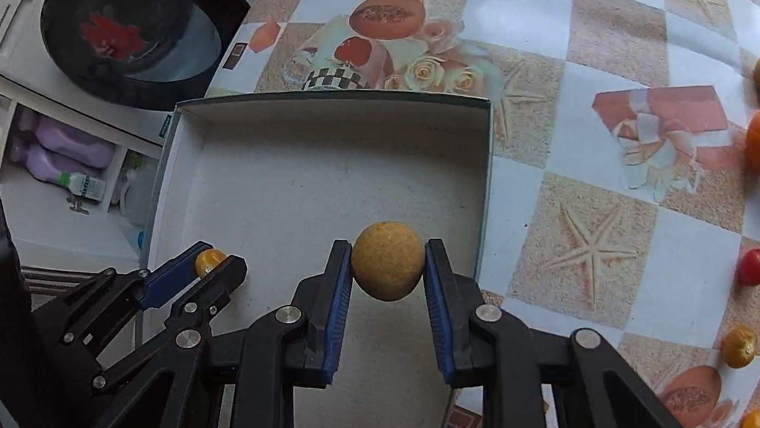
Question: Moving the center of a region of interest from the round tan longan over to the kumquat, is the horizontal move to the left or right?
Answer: left

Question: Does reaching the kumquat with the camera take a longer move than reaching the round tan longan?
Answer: yes

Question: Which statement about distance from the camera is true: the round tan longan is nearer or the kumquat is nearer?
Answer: the round tan longan is nearer

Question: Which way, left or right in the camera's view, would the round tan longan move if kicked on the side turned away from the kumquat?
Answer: left

